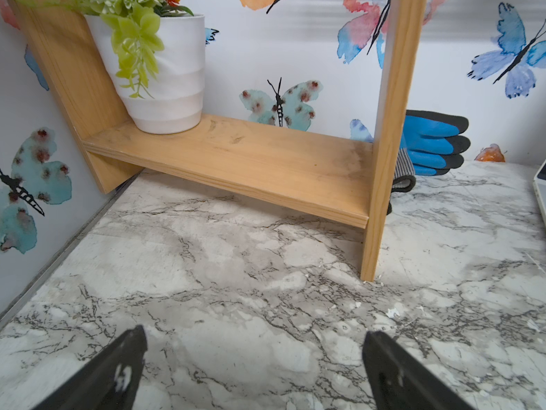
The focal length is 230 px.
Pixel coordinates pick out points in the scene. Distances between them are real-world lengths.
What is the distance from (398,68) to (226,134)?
21.2 cm

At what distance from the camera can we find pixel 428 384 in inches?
2.71

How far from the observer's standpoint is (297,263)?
0.261m

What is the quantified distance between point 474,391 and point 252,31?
0.488m

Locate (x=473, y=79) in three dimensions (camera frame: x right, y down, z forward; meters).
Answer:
(0.321, -0.190, 0.413)

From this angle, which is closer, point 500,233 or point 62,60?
point 62,60

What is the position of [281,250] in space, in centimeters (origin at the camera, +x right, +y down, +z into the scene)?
(0.9, 5.0, 27.2)

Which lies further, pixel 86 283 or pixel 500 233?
pixel 500 233

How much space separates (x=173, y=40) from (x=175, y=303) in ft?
0.849

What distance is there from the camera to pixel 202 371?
6.95 inches

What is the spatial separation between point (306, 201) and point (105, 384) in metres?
0.176

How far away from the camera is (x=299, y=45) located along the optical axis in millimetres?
402

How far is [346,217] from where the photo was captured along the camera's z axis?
0.684 feet

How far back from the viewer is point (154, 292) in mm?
222

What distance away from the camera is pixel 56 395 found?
5.6 cm

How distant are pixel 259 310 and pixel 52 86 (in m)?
0.331

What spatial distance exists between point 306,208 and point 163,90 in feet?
0.708

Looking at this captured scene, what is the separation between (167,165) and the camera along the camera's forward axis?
25.3cm

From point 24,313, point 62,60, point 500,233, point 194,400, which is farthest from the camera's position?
point 500,233

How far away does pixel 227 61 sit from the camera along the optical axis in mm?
419

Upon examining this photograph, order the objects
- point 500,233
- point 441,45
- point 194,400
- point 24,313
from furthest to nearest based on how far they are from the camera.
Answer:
point 441,45
point 500,233
point 24,313
point 194,400

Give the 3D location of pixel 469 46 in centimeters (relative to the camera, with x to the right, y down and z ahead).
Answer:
(29.7, -22.7, 39.0)

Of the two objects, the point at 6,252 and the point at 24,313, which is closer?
the point at 24,313
